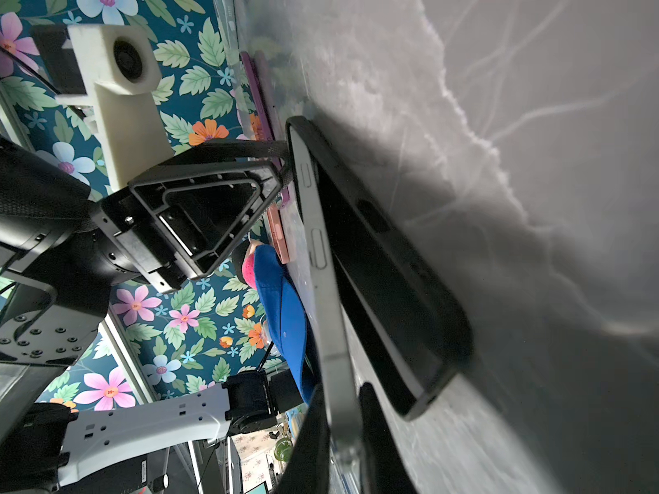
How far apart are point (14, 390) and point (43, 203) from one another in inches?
6.05

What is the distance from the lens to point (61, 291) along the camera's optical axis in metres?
0.215

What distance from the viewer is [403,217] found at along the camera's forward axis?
9.3 centimetres

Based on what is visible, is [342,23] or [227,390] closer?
[342,23]

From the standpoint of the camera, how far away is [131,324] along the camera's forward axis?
0.709 meters

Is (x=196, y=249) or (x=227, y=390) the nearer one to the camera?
(x=196, y=249)

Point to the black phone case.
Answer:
(391, 283)

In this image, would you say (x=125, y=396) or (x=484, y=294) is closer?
(x=484, y=294)

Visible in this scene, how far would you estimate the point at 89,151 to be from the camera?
1.871 feet

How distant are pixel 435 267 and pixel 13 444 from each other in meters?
0.506

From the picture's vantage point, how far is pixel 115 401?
75.6 centimetres

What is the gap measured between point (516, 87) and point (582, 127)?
0.013 meters

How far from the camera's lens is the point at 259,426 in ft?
1.567

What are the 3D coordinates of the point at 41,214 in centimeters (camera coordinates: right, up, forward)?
(-18.6, 2.0, 18.8)

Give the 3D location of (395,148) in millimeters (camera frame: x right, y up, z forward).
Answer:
(21, 30, 87)

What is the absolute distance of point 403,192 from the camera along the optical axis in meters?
0.090

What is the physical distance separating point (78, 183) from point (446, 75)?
0.840ft

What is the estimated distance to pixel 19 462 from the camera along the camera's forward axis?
0.338 m
